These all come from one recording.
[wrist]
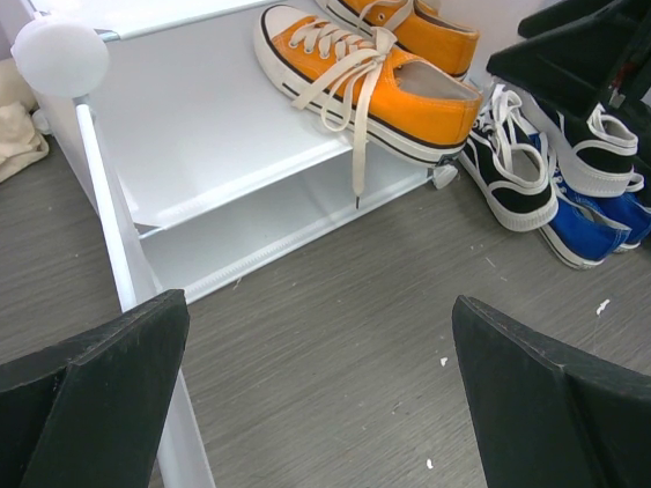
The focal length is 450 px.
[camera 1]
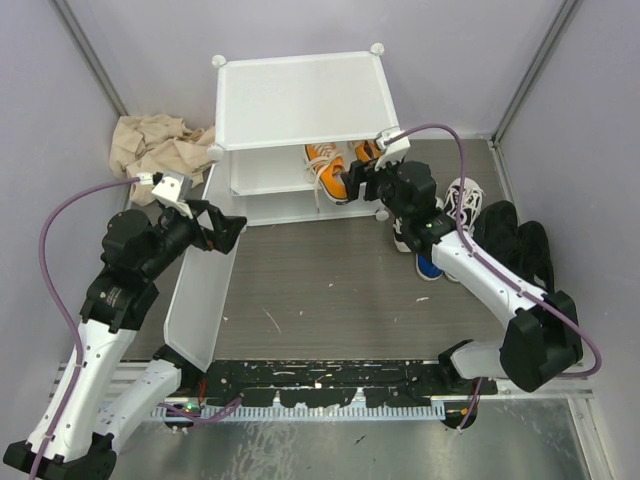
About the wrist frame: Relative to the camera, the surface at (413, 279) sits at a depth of 54 centimetres.
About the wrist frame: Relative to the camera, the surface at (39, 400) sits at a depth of 7 centimetres.
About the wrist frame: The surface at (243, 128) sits 41 centimetres from the camera.
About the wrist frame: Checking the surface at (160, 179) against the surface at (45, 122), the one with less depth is the surface at (160, 179).
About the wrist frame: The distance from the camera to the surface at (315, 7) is 50 centimetres.
